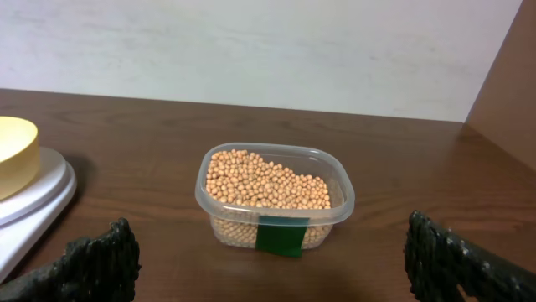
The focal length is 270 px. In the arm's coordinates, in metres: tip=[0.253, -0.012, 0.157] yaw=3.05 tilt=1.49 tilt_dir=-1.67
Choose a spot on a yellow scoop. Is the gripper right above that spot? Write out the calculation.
Yellow scoop: pixel (19, 145)
Spot straight below the gripper: below the picture
Offset right in the picture ≈ -0.252 m
Offset up in the picture ≈ 0.181 m
Picture right, in the arm's axes = (cos(yaw), sin(yaw)) = (cos(3.05), sin(3.05)) = (-0.996, 0.091)
Picture up, in the arm's axes = (-sin(yaw), cos(yaw)) = (-0.091, -0.996)
Move = offset right × picture right + offset up × picture up = -0.252 × (-0.996, 0.091) + 0.181 × (-0.091, -0.996) = (0.235, -0.203) m
New position = tip + move = (0.253, -0.012) + (0.235, -0.203) = (0.488, -0.215) m
Length of the move = √(0.235² + (-0.203)²) = 0.311 m
Lined up (within 0.02 m)? 0.311 ≥ 0.02, so no
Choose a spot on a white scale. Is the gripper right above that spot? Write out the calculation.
White scale: pixel (30, 209)
Spot straight below the gripper: below the picture
Offset right in the picture ≈ -0.224 m
Offset up in the picture ≈ 0.138 m
Picture right, in the arm's axes = (cos(yaw), sin(yaw)) = (cos(3.05), sin(3.05)) = (-0.996, 0.091)
Picture up, in the arm's axes = (-sin(yaw), cos(yaw)) = (-0.091, -0.996)
Move = offset right × picture right + offset up × picture up = -0.224 × (-0.996, 0.091) + 0.138 × (-0.091, -0.996) = (0.211, -0.158) m
New position = tip + move = (0.253, -0.012) + (0.211, -0.158) = (0.464, -0.170) m
Length of the move = √(0.211² + (-0.158)²) = 0.264 m
Lined up (within 0.02 m)? 0.264 ≥ 0.02, so no
